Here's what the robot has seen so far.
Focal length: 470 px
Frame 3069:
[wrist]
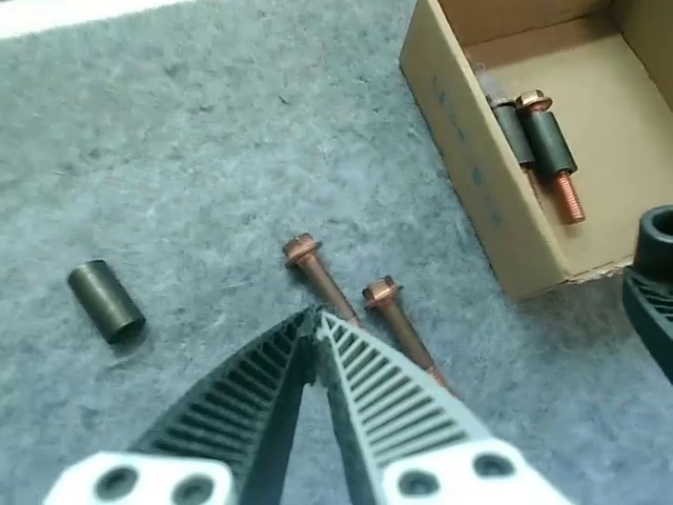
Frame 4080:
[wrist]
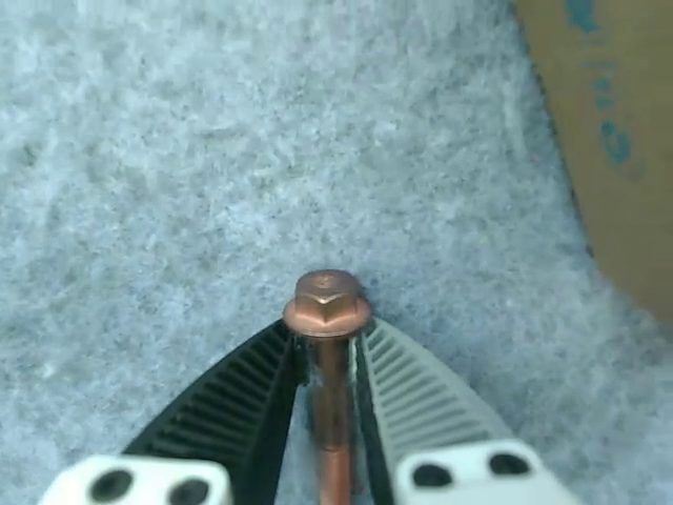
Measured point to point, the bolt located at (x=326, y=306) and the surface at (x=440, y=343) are 3.5 centimeters apart.
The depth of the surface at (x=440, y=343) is 12.2 centimeters.
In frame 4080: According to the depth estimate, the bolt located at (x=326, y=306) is 10.6 centimeters from the camera.
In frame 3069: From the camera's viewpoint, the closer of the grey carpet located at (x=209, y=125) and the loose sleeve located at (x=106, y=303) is the loose sleeve.
